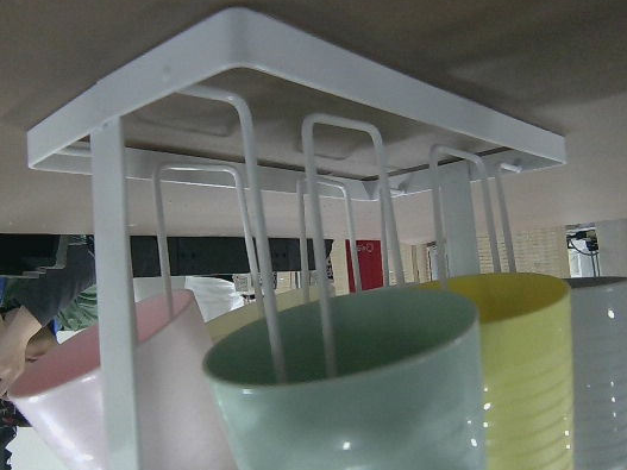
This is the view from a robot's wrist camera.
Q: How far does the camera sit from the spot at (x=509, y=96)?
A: Approximately 8.6 inches.
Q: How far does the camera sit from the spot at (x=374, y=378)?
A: Approximately 4.6 inches.
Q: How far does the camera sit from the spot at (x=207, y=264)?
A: Approximately 27.1 inches.
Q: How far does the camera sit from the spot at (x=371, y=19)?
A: Approximately 5.7 inches.
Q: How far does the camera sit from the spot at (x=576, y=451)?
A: Approximately 9.1 inches.
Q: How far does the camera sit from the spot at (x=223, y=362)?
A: Approximately 6.3 inches.
